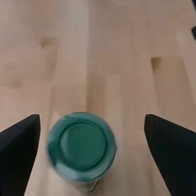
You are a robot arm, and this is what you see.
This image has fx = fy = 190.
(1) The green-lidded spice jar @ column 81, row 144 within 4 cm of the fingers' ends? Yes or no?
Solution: Yes
